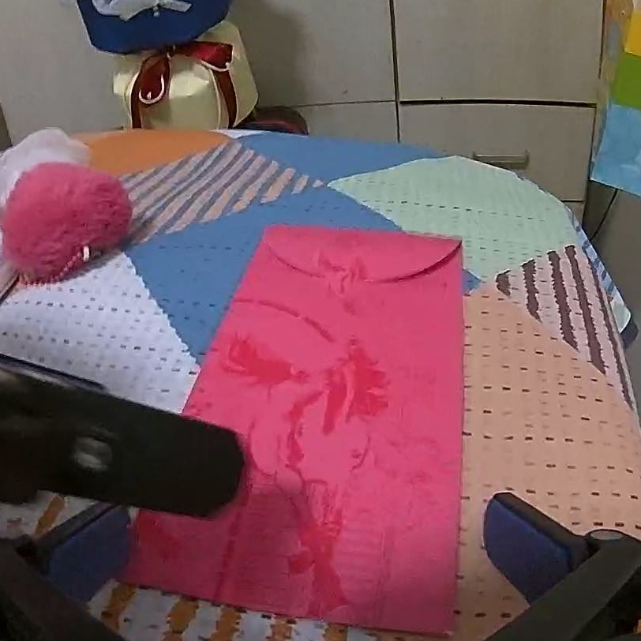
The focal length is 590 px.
- Tell me the width of the large pink envelope near (x=335, y=360) in the real world.
- 8.8 cm
- How much distance separates the camera from the large pink envelope near (x=335, y=360)?
- 20.0 cm
